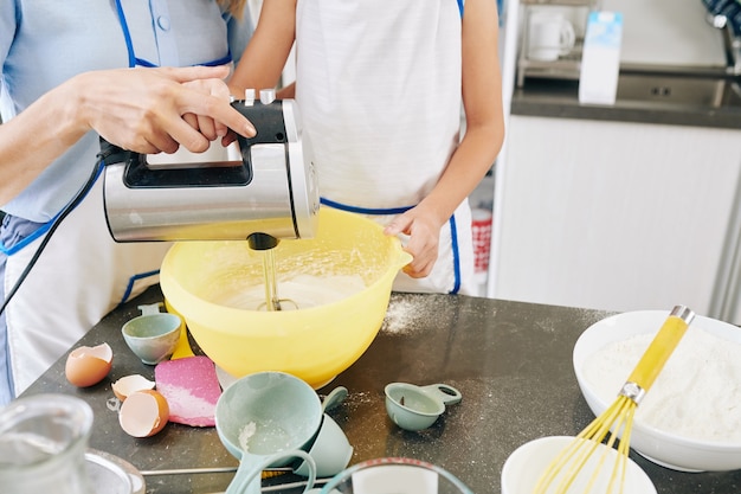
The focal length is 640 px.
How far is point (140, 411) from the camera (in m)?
0.77
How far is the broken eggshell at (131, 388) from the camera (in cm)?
83.5
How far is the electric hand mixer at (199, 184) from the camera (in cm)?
72.2
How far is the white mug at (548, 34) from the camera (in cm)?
208.0
